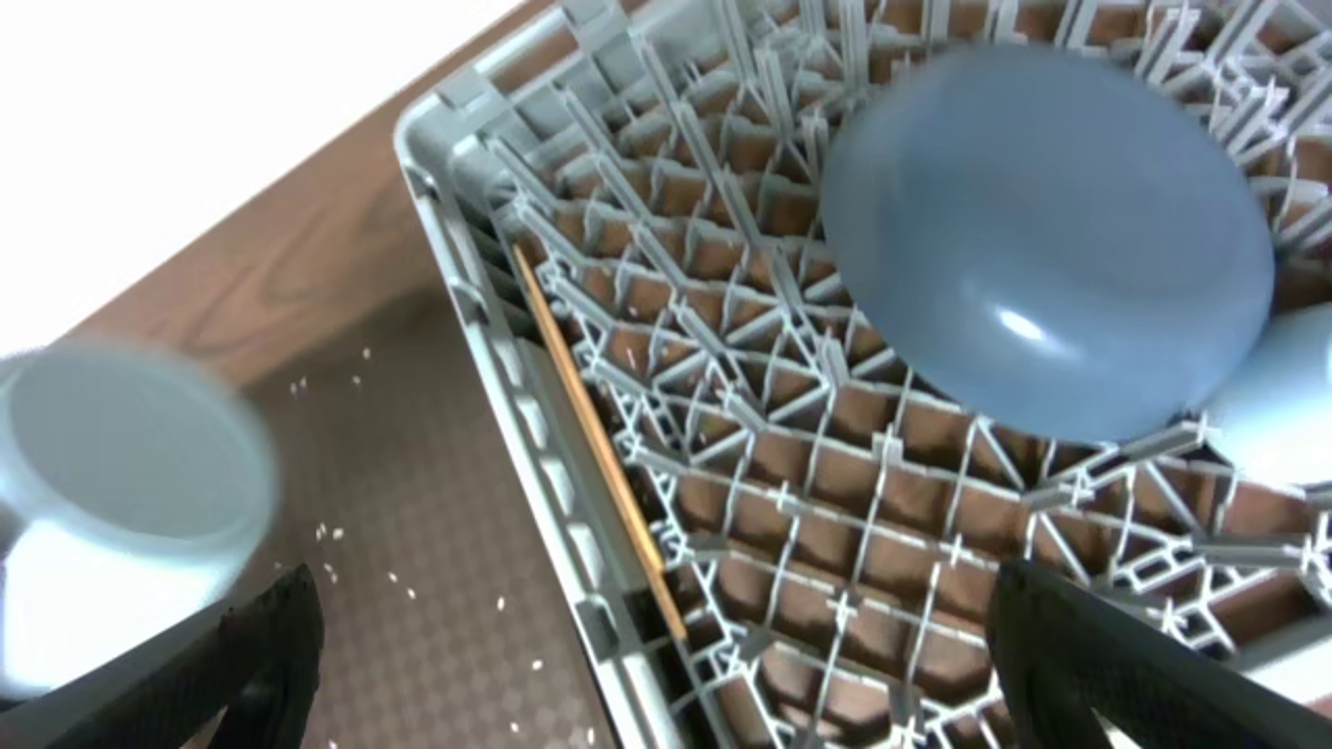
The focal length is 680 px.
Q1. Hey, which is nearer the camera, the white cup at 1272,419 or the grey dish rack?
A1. The white cup

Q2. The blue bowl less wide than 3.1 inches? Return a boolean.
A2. False

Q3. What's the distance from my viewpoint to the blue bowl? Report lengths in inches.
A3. Approximately 10.0 inches

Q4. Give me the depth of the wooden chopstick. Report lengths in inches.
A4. Approximately 15.5 inches

